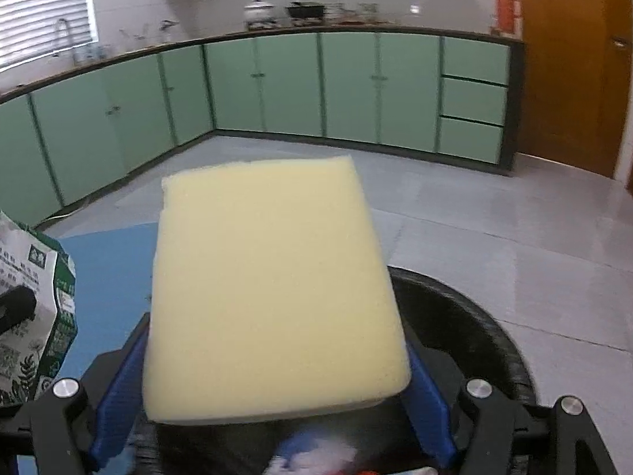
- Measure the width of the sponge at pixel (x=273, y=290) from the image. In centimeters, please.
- Looks like 7.2 centimeters.
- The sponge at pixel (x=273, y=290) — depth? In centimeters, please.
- Depth: 10.0 centimeters.
